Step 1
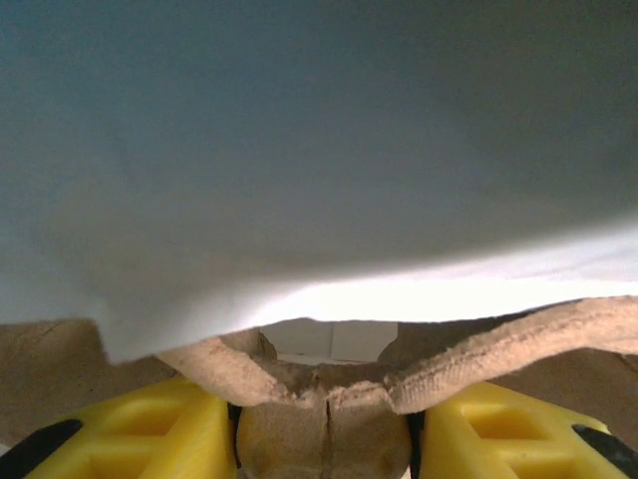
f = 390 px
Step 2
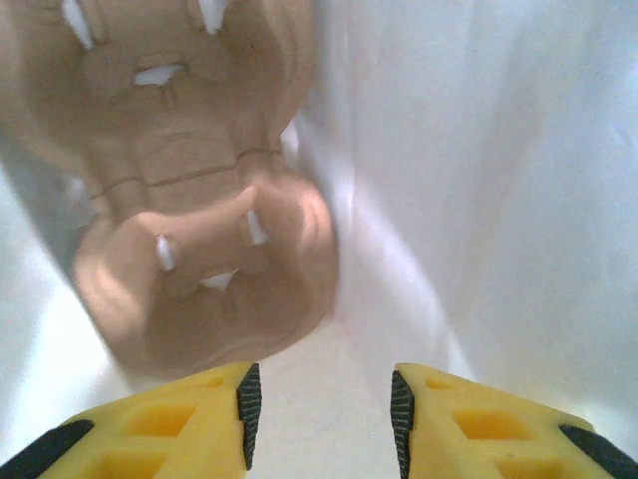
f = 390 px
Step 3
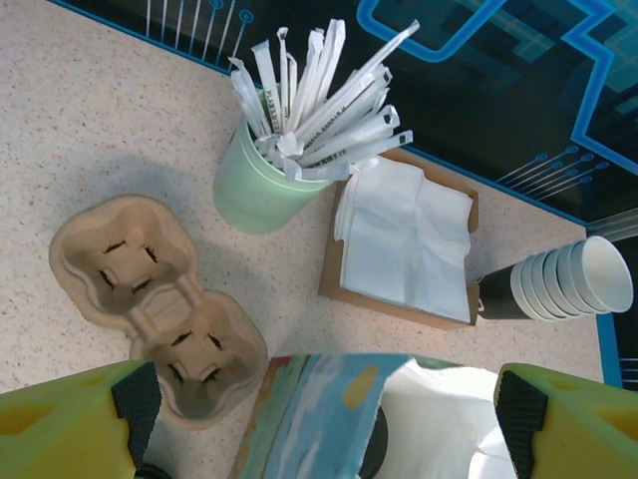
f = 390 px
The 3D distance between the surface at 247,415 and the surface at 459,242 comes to 0.363 m.
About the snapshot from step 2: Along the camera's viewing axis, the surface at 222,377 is 0.080 m out.
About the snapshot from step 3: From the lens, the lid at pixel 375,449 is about 0.336 m away.
